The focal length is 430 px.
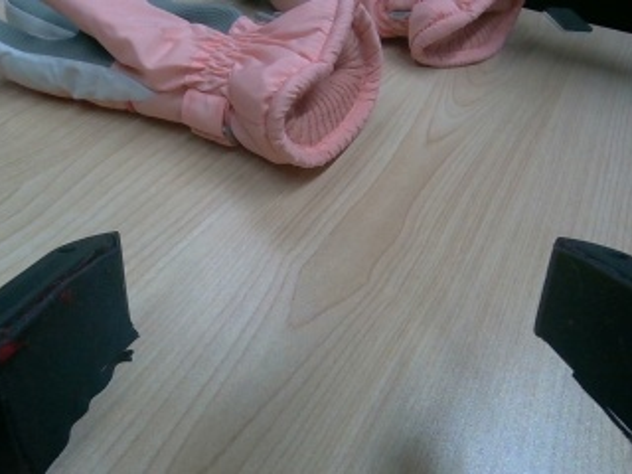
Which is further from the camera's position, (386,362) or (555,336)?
(386,362)

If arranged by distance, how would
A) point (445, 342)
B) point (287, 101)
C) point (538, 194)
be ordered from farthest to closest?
point (538, 194) → point (287, 101) → point (445, 342)

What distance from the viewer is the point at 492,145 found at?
0.222 meters

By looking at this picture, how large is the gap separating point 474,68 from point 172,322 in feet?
0.823

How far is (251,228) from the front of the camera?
16.8cm

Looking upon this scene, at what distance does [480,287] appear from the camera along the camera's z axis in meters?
0.157

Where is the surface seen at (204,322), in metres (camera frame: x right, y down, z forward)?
(-0.036, 0.028, 0.137)

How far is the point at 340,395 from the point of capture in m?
0.125

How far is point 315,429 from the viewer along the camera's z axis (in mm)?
117

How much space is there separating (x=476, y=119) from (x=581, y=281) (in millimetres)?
177

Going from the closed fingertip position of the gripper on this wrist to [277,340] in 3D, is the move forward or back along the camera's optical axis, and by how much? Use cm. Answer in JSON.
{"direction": "forward", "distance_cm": 2.1}

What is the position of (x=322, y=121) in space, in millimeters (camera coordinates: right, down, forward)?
(3, -52, 195)

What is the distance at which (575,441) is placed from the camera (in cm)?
12.2

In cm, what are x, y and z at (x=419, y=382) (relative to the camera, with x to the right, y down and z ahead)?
(3.1, 4.3, 13.0)

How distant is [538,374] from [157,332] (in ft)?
0.392

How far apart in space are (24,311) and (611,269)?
3.72 inches

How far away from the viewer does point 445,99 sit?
0.252 metres

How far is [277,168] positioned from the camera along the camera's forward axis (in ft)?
0.637

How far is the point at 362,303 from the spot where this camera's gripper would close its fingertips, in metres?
0.039

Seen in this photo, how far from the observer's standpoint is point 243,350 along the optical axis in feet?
0.430

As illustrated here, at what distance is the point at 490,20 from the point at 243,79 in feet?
0.648

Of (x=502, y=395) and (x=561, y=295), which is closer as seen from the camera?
(x=561, y=295)

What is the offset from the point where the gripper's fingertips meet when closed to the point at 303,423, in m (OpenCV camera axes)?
(-0.007, 0.044, 0.004)

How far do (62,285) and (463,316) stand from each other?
0.123 metres

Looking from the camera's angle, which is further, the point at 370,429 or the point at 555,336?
the point at 370,429

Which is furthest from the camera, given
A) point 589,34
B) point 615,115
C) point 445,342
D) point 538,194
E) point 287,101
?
point 589,34

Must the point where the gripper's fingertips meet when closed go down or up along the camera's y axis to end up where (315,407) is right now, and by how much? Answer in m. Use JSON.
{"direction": "down", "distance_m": 0.041}
